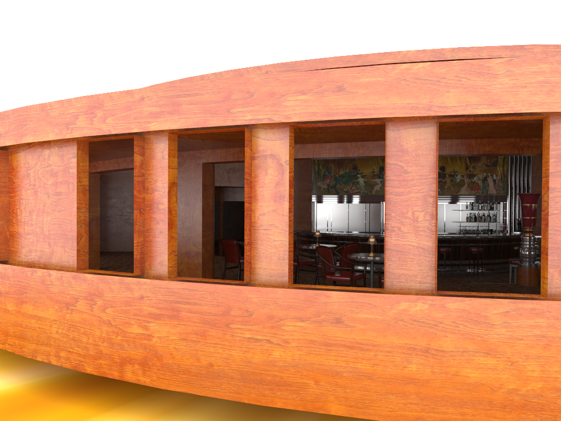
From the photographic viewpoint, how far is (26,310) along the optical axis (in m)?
5.73

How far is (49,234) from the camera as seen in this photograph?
19.2 feet

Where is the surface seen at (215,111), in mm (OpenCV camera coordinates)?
(-607, -980, 4507)

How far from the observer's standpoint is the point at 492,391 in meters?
3.87

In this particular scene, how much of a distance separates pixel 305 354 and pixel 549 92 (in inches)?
114

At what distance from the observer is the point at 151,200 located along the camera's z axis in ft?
16.6

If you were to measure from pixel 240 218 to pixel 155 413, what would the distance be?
23.7m

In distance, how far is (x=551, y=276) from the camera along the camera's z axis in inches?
157

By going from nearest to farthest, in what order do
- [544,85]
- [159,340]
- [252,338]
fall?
[544,85], [252,338], [159,340]

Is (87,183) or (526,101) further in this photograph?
(87,183)

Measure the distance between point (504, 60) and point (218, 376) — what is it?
365cm

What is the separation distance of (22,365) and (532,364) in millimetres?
6389

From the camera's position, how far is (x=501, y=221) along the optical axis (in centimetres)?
1576

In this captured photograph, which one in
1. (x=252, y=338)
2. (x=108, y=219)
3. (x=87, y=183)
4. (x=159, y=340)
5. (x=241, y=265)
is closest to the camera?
(x=252, y=338)

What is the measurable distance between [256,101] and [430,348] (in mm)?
2584

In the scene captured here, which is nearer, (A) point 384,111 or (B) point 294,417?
(A) point 384,111

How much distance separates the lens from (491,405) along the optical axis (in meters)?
3.87

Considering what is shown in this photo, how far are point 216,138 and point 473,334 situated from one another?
4.10m

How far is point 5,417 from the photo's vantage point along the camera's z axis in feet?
16.8

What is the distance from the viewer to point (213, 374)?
454 centimetres

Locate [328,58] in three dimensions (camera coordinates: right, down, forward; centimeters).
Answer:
(69, -227, 696)

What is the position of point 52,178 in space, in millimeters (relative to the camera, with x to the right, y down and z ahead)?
(-2721, -464, 5807)
